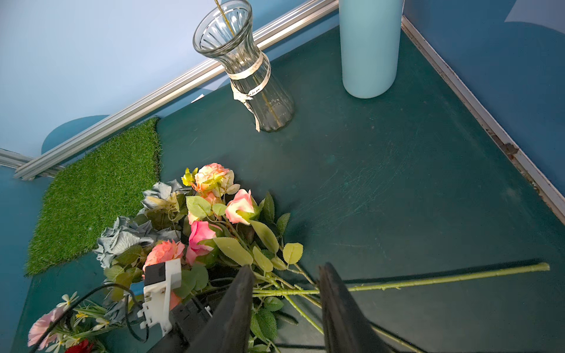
If this photo were mirrored horizontally, on which side of the pink flower @ 242,202 would the gripper appear, left or right? left
With pixel x growing to the right, is the x of the pink flower @ 242,202 minus the x of the light-blue vase positive or negative? negative
If the screen darkens row by row starting at the top, which of the light-blue vase or the pink flower @ 242,202 goes dark first? the light-blue vase
From the camera's point of view, which way should the gripper move to reach the light-blue vase, left or right? right
